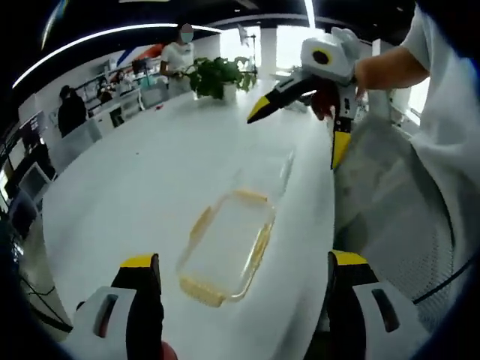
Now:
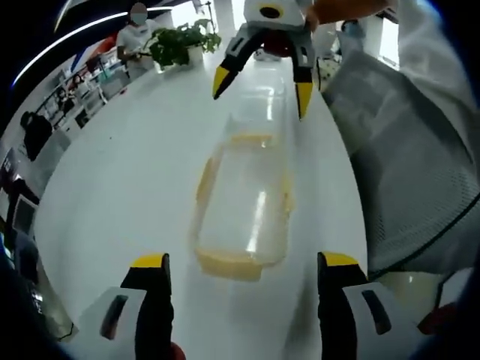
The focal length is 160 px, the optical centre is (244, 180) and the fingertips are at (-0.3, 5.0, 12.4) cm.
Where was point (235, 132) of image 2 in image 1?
[239, 186]
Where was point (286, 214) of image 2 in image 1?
[253, 266]
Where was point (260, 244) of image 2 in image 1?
[229, 281]
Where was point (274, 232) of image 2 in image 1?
[243, 275]
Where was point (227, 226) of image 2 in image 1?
[208, 261]
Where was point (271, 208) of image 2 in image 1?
[246, 258]
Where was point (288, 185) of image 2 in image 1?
[263, 245]
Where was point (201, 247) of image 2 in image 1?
[184, 271]
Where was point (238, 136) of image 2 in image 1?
[239, 191]
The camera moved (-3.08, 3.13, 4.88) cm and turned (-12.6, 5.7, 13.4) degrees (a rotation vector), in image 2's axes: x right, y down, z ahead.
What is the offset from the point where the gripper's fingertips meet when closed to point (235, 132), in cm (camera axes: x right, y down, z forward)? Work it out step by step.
Same point in image 1: (239, 186)
Lens distortion: too large to triangulate
Depth ≈ 27.4 cm
Right of the camera ≈ -1.5 cm
Down from the camera ≈ -8.6 cm
Offset = (right, down, depth) − fingertips = (-1.5, -8.6, 27.4) − (-0.3, 5.0, 12.4) = (-1.2, -13.6, 15.0) cm
Between the fingers? no
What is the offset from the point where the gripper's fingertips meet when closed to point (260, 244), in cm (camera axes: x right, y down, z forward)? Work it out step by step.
Same point in image 1: (229, 281)
Lens distortion: significant, but it mostly cancels in the depth
With the camera's turn undone = (229, 281) rotated by (12.6, -5.7, -13.4) degrees = (233, 240)
Shift in x = 233 − 260 = -27 px
Pixels from centre = 233 − 244 = -11 px
Depth = (focal length × move right − pixels from centre × move ahead) / shift = (160 × (-3.08) − (-11) × 4.88) / (-27) = (-492.8 − (-53.68)) / (-27) = -439.12 / (-27) = 16.3 cm
Right of the camera ≈ 1.8 cm
Down from the camera ≈ 6.9 cm
Offset = (right, down, depth) − fingertips = (1.8, 6.9, 16.3) − (-0.3, 5.0, 12.4) = (2.1, 1.9, 3.9) cm
Between the fingers? no
